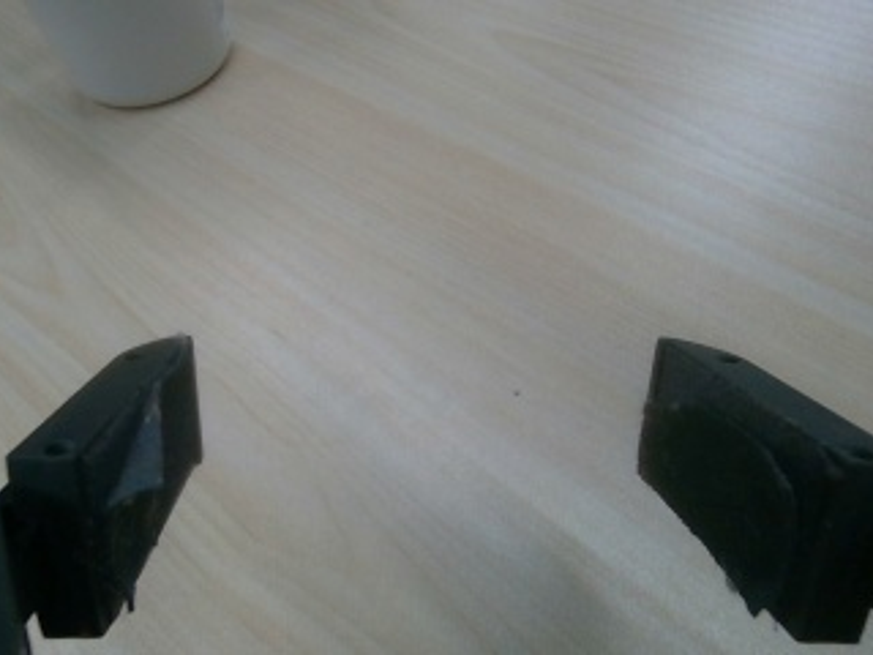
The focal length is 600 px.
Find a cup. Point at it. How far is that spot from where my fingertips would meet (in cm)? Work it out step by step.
Where the fingertips would meet: at (411, 361), depth ≈ 11.2 cm
Cup: at (140, 45), depth ≈ 21.8 cm
Forward = object depth − fingertip depth = 21.8 − 11.2 = 10.6 cm
Right of the fingertips ≈ -9.2 cm
Down from the fingertips ≈ -11.1 cm
Total distance = √(forward² + right² + down²) = √(10.6² + (-9.2)² + (-11.1)²) = 17.9 cm
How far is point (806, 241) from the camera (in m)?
0.172
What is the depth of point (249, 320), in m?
0.178
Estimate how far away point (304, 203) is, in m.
0.203
